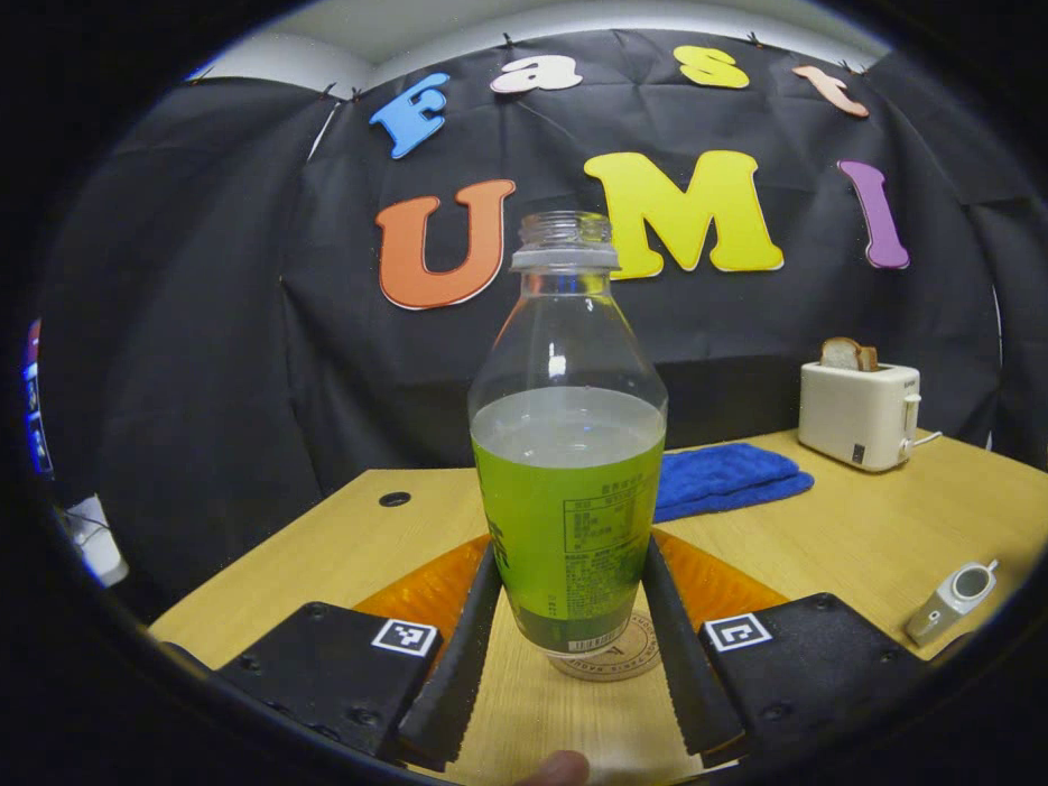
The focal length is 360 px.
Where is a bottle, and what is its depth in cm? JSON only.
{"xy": [567, 471], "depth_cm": 8.9}
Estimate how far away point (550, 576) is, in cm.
10.2
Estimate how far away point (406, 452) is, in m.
0.64
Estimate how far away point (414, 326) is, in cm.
60.1
